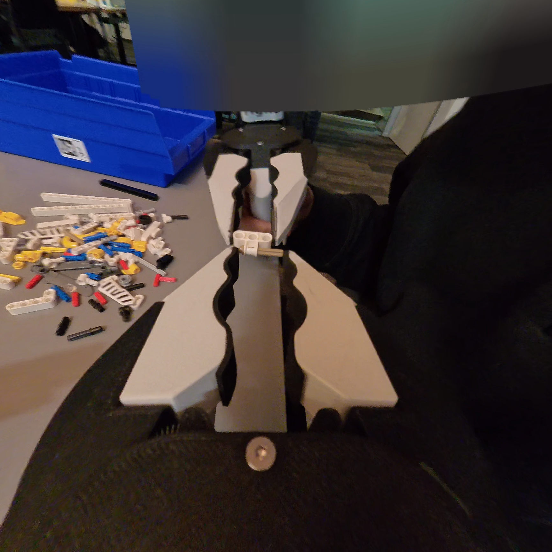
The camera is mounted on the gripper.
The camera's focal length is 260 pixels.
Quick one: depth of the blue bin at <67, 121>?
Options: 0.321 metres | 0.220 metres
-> 0.321 metres
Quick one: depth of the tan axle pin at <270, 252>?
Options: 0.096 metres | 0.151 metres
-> 0.151 metres
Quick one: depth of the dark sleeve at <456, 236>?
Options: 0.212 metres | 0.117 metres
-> 0.212 metres
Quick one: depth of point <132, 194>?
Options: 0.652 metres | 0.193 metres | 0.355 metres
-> 0.355 metres
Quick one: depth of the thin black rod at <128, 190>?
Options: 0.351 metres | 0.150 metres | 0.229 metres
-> 0.351 metres
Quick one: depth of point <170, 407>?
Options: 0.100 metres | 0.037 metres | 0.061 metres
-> 0.061 metres
